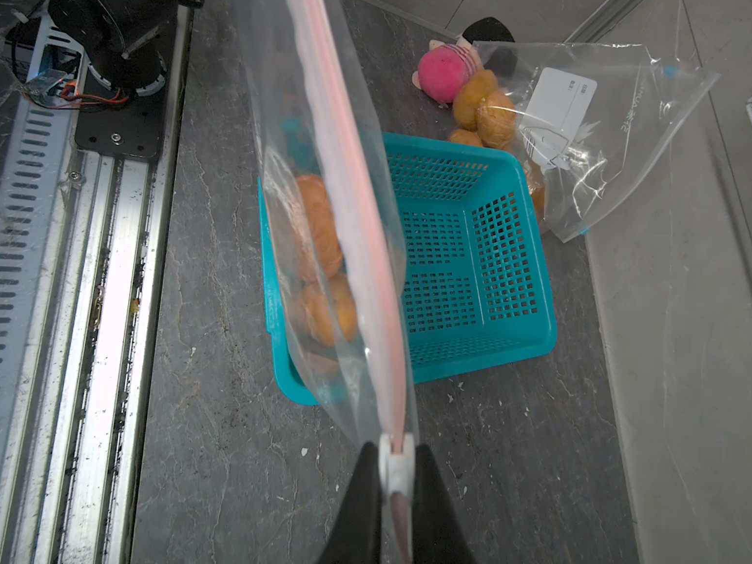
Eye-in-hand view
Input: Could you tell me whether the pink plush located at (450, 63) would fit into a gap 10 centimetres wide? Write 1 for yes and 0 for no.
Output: 1
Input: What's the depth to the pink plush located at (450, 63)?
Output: Close to 51 centimetres.
